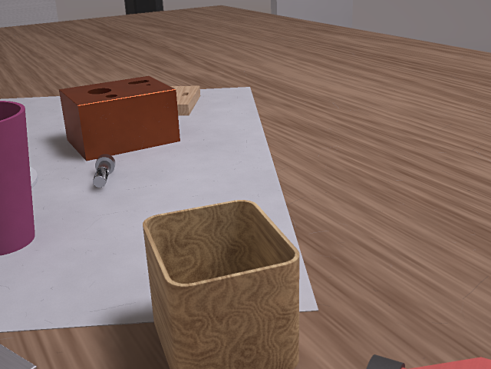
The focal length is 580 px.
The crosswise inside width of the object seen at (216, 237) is 6 cm.
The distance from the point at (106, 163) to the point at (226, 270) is 24 cm.
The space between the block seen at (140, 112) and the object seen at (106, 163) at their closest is 4 cm.
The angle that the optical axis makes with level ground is 24°.
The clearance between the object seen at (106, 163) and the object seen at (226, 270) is 20 cm.
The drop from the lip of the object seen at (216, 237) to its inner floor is 6 cm.
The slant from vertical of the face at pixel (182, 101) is 89°.
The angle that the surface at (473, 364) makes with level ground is 30°.
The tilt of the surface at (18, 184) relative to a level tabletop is 84°.
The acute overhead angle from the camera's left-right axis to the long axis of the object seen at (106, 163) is 85°.
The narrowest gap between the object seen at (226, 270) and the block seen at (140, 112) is 29 cm.
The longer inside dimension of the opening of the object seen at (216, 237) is 7 cm.
